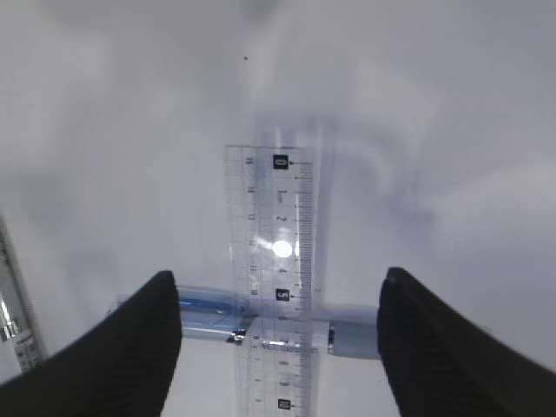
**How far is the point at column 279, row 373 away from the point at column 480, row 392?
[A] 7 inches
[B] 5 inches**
[B] 5 inches

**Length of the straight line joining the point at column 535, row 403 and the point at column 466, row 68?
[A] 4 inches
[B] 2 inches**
[A] 4 inches

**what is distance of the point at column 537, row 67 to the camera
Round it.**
5 inches

